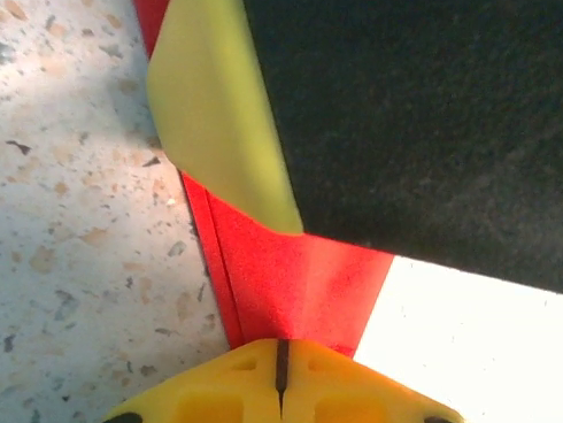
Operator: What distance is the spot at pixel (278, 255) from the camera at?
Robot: About 8.6 cm.
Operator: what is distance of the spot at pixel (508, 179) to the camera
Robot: Its depth is about 4.1 cm.
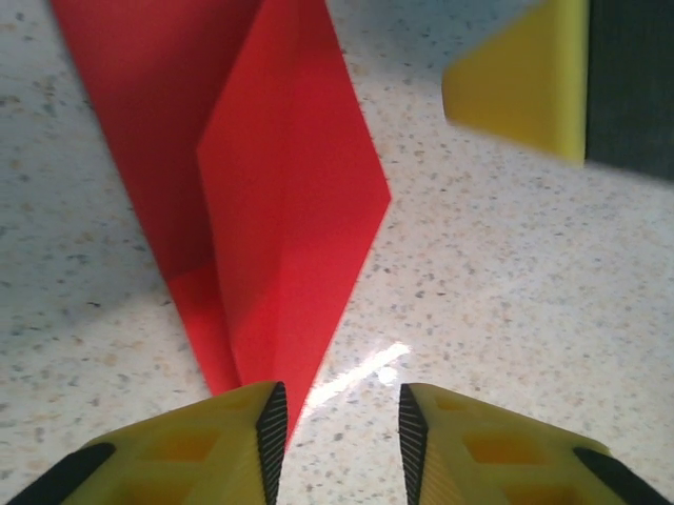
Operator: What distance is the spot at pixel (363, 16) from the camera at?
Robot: About 17.0 cm.
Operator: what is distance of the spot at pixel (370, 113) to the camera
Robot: Its depth is about 17.3 cm.
